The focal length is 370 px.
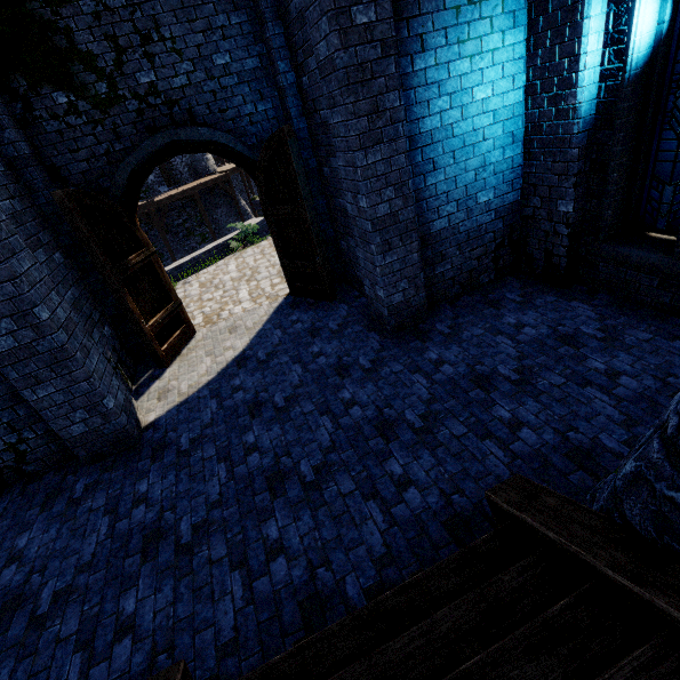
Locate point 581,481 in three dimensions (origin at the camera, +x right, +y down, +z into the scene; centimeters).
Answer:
(235, 138, 363)

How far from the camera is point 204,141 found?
22.2 feet

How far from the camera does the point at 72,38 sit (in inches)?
225

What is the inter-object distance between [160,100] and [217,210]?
25288mm

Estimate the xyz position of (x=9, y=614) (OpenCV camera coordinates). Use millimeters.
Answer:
(-3450, 2862, 3823)

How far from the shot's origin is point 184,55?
6.30 meters

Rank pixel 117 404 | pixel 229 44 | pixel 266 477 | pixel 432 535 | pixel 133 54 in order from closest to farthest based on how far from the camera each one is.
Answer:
pixel 432 535 → pixel 266 477 → pixel 117 404 → pixel 133 54 → pixel 229 44

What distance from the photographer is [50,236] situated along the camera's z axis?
20.2ft

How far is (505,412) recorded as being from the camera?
14.9ft

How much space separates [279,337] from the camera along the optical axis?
24.2ft

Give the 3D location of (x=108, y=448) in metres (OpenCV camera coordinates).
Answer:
(-3.48, 1.62, 5.46)

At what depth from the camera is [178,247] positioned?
26430mm

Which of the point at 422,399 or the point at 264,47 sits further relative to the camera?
the point at 264,47

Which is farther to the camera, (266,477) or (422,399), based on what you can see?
(422,399)

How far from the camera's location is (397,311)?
20.7ft

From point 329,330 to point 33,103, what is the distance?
624cm

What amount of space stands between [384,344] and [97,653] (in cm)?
502

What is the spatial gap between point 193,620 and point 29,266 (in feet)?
14.6

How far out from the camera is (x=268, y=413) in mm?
5526

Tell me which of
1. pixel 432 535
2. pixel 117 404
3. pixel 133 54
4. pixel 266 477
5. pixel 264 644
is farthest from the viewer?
pixel 133 54

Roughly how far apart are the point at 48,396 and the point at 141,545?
93.3 inches

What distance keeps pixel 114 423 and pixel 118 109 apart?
541 centimetres
